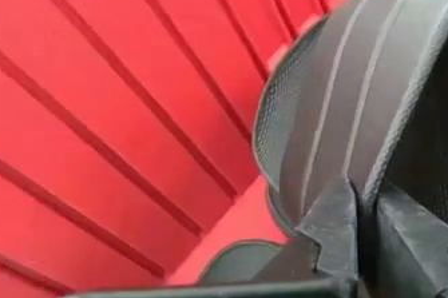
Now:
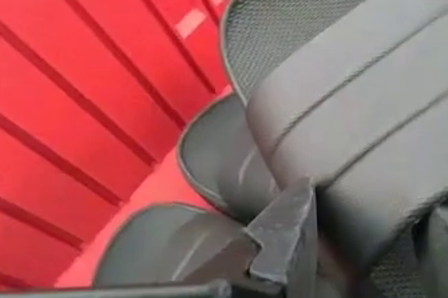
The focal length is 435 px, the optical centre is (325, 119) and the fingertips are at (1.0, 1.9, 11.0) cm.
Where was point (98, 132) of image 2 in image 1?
[185, 160]
